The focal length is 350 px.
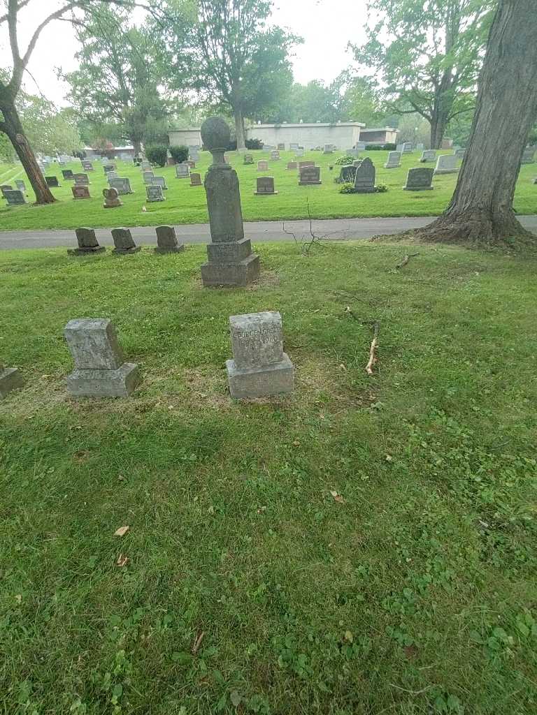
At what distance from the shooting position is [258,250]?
357 inches

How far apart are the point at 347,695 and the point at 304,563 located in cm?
62

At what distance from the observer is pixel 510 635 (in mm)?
1792

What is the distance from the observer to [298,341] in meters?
4.61

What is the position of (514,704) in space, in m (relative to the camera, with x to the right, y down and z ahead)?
(1.12, 1.57, 1.57)

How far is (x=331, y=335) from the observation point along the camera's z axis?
15.3 feet

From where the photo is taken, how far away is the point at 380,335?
15.3 ft

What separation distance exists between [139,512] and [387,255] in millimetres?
7236

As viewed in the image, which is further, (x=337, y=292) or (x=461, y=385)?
(x=337, y=292)

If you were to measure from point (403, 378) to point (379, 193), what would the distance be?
15685mm

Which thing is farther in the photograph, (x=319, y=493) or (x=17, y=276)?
(x=17, y=276)

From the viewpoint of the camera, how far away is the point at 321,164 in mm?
30922

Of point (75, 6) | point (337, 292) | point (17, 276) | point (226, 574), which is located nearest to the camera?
point (226, 574)

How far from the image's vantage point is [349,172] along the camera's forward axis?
20188mm

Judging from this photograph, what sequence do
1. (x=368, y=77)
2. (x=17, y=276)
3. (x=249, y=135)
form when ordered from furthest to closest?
(x=249, y=135), (x=368, y=77), (x=17, y=276)

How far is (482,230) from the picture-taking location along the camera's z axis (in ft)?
26.1

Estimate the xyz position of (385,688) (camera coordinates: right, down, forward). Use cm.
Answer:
(55, 156, 163)

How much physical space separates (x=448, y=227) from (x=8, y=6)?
2160 cm

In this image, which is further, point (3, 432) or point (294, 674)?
point (3, 432)

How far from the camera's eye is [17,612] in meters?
1.97

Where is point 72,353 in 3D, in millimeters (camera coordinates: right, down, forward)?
(-2049, -40, 3623)

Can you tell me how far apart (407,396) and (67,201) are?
79.3 ft

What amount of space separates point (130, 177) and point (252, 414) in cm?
3505
